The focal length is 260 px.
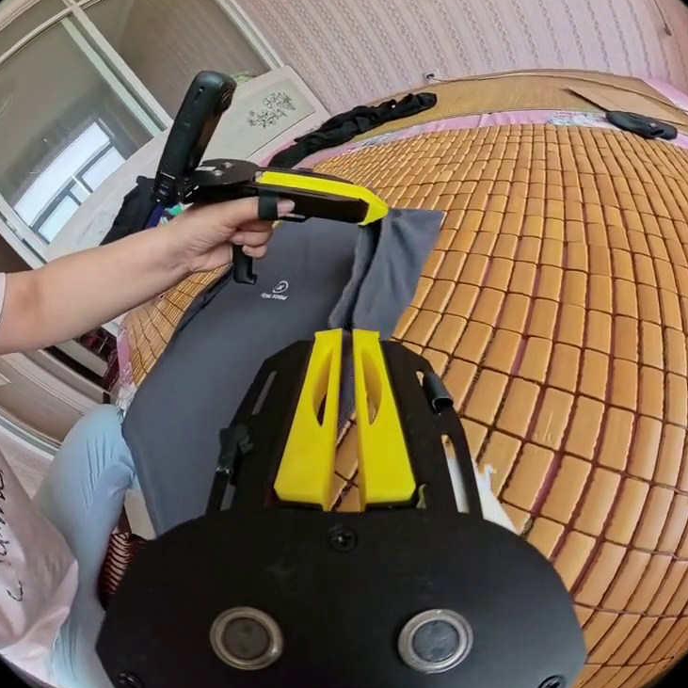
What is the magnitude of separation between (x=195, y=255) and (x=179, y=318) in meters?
0.360

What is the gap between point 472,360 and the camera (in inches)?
6.86

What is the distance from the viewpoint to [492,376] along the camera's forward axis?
0.526 feet

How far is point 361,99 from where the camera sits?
47.08 inches

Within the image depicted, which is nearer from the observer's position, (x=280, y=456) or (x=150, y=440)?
(x=280, y=456)

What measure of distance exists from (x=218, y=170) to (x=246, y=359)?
0.201 m

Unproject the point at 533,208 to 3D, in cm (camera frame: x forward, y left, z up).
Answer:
(22.0, -20.7, 14.5)

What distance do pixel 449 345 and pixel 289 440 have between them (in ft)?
0.502

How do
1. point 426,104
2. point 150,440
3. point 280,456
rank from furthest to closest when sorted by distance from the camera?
point 426,104 → point 150,440 → point 280,456

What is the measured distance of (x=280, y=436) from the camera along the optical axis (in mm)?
72

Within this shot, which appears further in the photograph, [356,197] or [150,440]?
[150,440]

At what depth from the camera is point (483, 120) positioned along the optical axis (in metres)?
0.401

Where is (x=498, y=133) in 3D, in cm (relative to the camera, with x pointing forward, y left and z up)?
(34.8, -29.4, 39.3)

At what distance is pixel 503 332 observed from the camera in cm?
17.5

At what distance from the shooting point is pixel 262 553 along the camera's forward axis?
0.137 feet

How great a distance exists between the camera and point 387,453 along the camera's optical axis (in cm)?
6.8

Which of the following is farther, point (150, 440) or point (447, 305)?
point (150, 440)

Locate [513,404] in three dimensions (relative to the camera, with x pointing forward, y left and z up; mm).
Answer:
(144, -106, -38)

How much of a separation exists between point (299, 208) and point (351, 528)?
0.690 feet

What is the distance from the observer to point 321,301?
29.2 centimetres

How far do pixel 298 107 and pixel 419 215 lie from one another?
1686mm

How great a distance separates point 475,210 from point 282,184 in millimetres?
217

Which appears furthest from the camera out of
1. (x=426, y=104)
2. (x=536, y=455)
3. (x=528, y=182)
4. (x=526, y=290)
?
(x=426, y=104)
